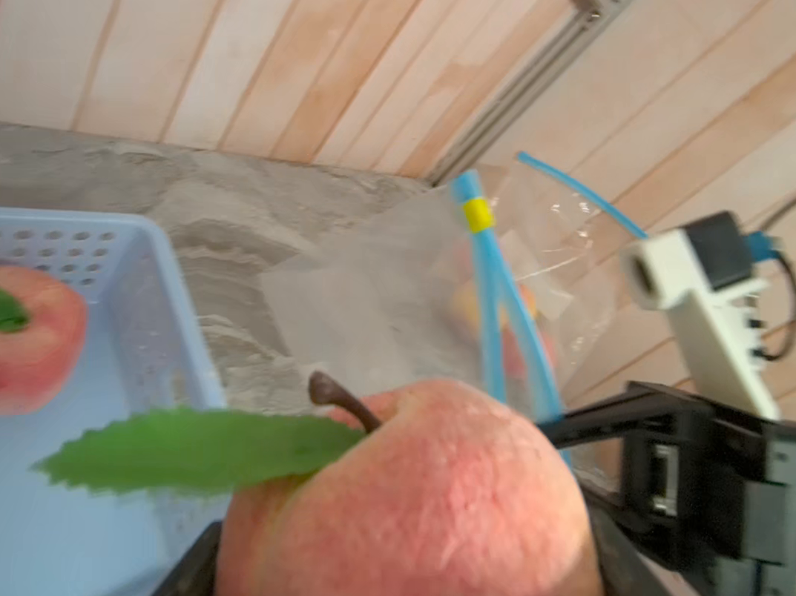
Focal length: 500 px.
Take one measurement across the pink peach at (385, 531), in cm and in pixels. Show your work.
Physical size ≈ 5.8 cm
Endpoints: (223, 531), (590, 531)
Size in pixels = 590 - 223 = 367 px
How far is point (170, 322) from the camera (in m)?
0.305
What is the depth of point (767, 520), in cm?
18.2
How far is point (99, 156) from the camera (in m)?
0.434
